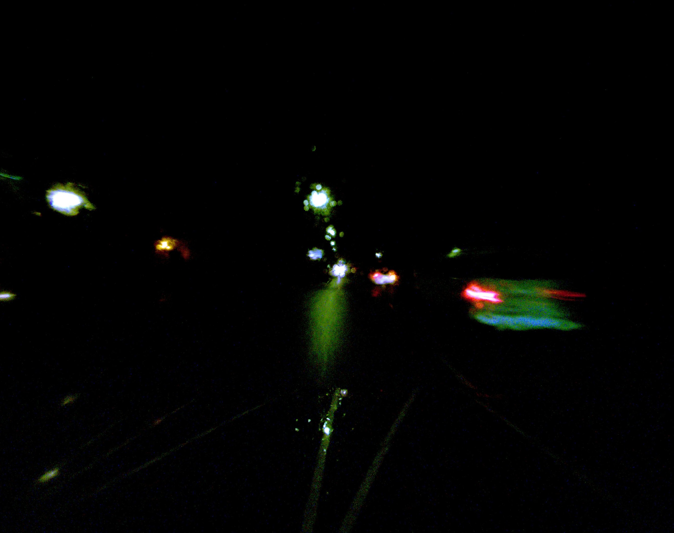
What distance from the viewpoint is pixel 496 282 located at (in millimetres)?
4386

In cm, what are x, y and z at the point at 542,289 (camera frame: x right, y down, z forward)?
(352, 36, 408)

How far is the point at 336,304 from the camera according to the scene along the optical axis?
1064 cm

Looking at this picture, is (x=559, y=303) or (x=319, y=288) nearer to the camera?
(x=559, y=303)

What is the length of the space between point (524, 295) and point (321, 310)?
6.37 meters

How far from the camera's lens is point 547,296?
13.3 feet

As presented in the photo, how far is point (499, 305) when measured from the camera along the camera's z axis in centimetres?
428

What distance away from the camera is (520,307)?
408 cm

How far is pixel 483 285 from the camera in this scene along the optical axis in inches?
188

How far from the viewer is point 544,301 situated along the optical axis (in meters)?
4.02

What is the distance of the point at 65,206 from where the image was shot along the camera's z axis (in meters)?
3.83

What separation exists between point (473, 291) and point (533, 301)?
1.11 m

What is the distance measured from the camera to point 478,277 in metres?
5.26

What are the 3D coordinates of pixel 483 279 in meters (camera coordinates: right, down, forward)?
(3.31, 0.24, 5.39)

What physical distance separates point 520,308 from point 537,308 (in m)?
0.30

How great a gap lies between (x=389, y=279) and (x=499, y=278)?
14.9m

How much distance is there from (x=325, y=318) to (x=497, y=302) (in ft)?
16.1

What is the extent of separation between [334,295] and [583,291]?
10.4m

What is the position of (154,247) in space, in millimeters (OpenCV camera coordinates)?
(-23621, -2803, 30332)
